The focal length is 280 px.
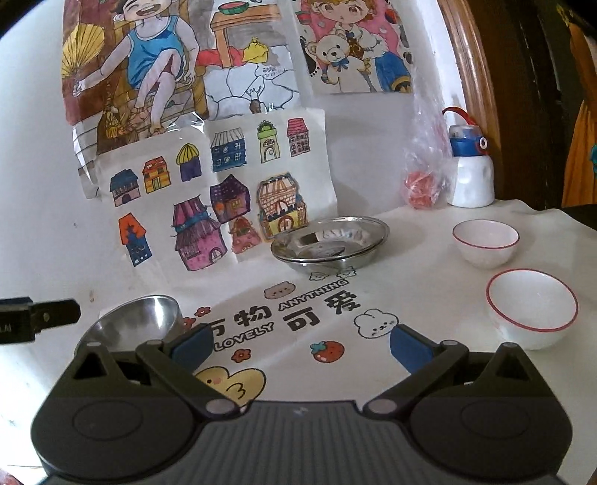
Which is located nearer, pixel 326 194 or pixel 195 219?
pixel 195 219

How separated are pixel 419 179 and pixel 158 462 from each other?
51.7cm

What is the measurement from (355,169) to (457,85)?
0.333 meters

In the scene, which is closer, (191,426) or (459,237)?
(191,426)

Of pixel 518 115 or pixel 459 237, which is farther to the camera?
pixel 518 115

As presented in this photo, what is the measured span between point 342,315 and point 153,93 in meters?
0.396

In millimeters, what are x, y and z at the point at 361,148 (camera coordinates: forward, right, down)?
(468, 109, -202)

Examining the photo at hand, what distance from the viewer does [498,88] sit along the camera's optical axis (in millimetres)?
382

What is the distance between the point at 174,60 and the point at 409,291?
44.8cm

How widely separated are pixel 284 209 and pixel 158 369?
39.4cm

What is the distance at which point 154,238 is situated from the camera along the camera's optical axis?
14.90 inches

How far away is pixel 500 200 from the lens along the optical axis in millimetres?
445

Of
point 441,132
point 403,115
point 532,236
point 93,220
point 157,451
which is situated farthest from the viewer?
point 403,115

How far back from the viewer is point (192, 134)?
352 millimetres

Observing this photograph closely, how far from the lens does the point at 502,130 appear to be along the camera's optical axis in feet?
1.368

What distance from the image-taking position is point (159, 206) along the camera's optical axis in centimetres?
36.7

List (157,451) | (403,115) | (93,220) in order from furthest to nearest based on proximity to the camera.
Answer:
1. (403,115)
2. (93,220)
3. (157,451)

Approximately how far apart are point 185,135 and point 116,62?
0.576 feet

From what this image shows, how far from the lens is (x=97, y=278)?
35.5 centimetres

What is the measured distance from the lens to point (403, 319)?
0.238 meters

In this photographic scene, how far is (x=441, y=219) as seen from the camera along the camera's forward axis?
43.0 centimetres

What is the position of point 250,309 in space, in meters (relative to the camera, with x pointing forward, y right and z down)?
(0.309, -0.059, 0.057)

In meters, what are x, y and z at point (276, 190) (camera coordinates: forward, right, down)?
(0.433, -0.041, -0.109)
